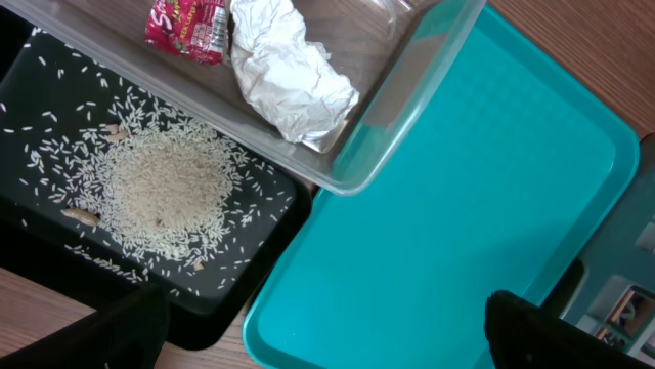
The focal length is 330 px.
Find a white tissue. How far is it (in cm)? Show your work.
Location: (303, 96)
Opposite edges: (242, 94), (312, 42)
Apparent span = √((312 − 242)² + (94 − 42)²) = 87 px
Actual span ≈ 6.7 cm
Distance from the camera = focal length × actual span / apparent span = 330 × 6.7 / 87 = 25.4 cm
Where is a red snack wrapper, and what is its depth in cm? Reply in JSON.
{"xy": [187, 22], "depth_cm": 25.6}
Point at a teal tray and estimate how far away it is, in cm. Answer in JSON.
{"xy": [472, 221], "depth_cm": 36.4}
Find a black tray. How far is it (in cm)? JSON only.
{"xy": [35, 92], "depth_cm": 26.3}
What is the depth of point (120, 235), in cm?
30.0
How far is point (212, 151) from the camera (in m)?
0.297
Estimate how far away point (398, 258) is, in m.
0.358
